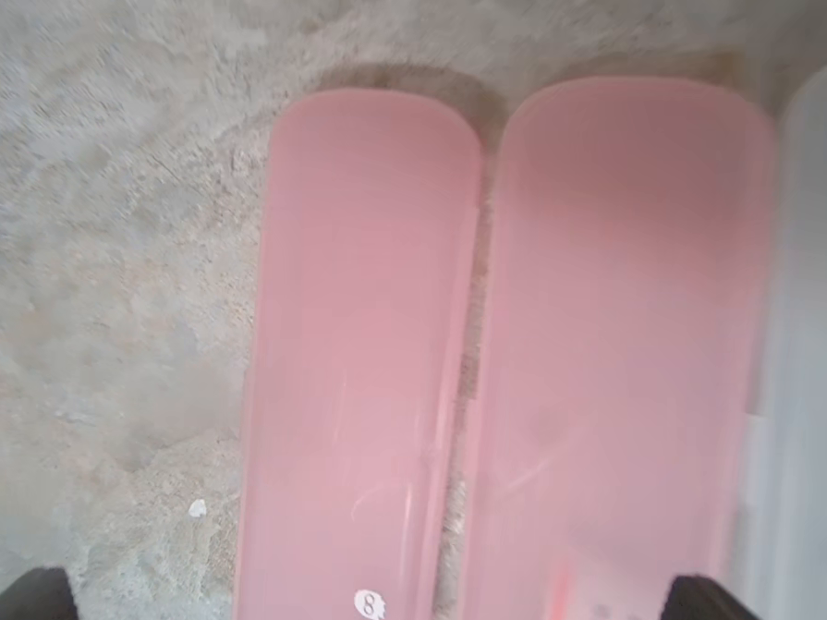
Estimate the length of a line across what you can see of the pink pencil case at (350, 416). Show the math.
Real size ~ 8.3 cm
Opposite edges: (245, 406), (450, 426)
Size in the image = sqrt((450 - 245)**2 + (426 - 406)**2) = 206 px
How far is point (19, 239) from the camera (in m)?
0.287
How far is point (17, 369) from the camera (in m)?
0.294
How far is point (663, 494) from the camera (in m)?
0.199
